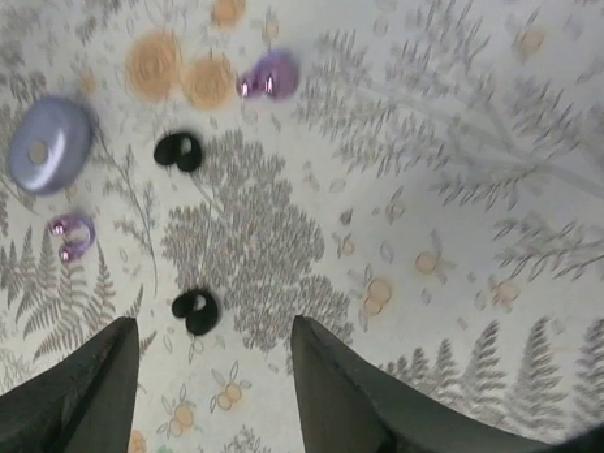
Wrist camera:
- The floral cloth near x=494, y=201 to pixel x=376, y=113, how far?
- The distance is about 0.064 m.
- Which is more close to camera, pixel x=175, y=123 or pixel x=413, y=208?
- Pixel x=413, y=208, I think.
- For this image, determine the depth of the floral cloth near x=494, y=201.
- About 0.245 m.
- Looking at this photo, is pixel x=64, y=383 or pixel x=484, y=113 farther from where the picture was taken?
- Pixel x=484, y=113 is the more distant one.
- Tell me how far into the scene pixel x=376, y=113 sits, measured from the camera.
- 0.265 m from the camera.
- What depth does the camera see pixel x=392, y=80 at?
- 0.263 m.
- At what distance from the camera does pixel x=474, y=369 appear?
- That's 0.246 m.
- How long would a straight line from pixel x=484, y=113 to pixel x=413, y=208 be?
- 0.048 m or so.
